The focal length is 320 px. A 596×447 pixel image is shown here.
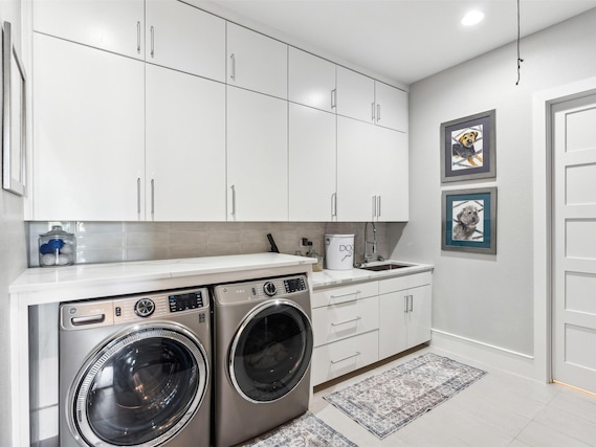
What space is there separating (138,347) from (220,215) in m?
0.92

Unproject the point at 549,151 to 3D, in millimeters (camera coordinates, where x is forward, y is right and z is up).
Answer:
(2447, 1916, 550)

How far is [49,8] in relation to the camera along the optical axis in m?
1.61

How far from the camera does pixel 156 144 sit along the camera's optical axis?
191 centimetres

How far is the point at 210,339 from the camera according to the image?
5.58ft

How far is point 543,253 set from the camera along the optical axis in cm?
244

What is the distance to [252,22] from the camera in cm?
227

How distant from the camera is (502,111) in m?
2.67

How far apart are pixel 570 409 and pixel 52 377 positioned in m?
3.16

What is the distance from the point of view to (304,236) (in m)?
2.99

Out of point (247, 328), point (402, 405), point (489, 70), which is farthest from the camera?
point (489, 70)

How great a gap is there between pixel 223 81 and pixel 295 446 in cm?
227

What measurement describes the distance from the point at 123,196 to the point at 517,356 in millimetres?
3109

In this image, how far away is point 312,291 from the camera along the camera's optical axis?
226 cm

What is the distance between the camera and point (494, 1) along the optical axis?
81.9 inches

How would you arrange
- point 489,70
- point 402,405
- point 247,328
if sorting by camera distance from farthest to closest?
1. point 489,70
2. point 402,405
3. point 247,328

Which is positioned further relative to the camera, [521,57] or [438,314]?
[438,314]

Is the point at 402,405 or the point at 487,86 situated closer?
the point at 402,405

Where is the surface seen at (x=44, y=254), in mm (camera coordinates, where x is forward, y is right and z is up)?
(1795, -1397, -174)

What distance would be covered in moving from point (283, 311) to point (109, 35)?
1814mm

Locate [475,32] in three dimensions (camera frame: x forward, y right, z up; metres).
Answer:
(2.44, 1.34, 1.45)

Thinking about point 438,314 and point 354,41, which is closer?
point 354,41

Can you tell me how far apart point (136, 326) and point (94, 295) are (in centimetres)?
23
